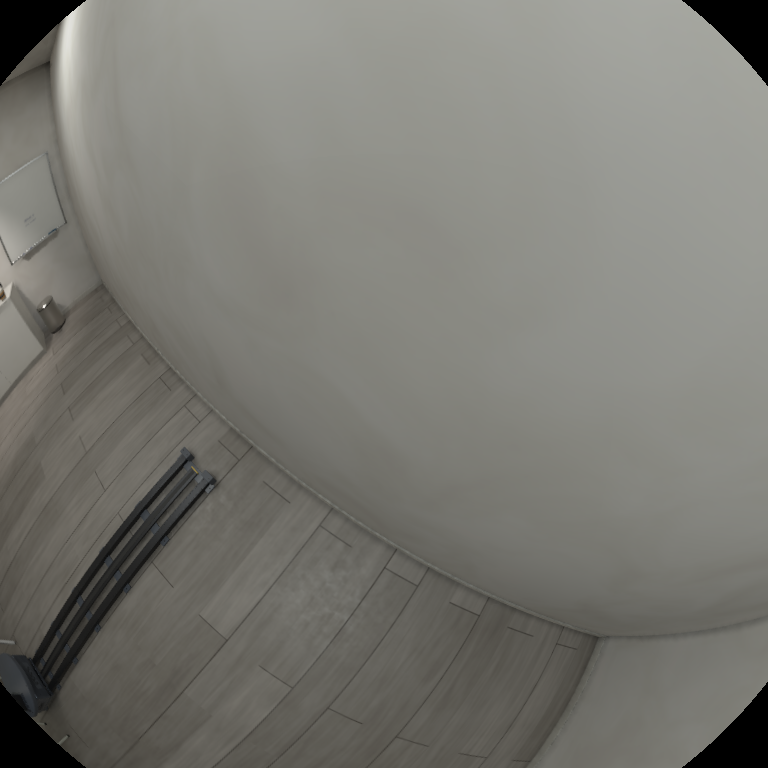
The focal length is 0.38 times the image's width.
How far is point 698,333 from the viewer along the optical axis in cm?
14.1

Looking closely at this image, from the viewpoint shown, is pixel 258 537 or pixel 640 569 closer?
pixel 640 569

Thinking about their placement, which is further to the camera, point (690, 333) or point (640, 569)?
point (640, 569)

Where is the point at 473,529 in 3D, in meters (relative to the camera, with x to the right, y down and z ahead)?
(0.222, 0.361, 0.643)

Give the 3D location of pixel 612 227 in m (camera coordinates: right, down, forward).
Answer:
(0.170, -0.116, 0.148)

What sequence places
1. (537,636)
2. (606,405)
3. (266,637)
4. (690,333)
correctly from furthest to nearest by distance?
(537,636) → (266,637) → (606,405) → (690,333)

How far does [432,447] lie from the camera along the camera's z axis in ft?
1.593

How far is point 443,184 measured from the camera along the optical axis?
7.97 inches

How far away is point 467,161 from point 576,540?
63.5cm

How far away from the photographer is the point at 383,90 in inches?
6.23

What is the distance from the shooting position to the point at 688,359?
0.159 meters

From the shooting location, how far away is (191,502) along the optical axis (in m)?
1.215

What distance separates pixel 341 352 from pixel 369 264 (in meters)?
0.171

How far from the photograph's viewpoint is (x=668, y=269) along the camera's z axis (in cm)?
13.6

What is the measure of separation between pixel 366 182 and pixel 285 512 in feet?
4.769

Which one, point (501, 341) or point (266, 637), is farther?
point (266, 637)

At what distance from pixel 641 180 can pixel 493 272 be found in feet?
0.509

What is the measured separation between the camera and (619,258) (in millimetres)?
159

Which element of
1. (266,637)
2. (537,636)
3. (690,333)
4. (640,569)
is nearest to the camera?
(690,333)

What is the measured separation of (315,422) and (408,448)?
277 mm

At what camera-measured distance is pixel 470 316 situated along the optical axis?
0.921ft

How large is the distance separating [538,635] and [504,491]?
4.723ft

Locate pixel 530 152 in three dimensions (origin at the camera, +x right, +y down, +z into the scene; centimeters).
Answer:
(10.7, -16.9, 14.7)
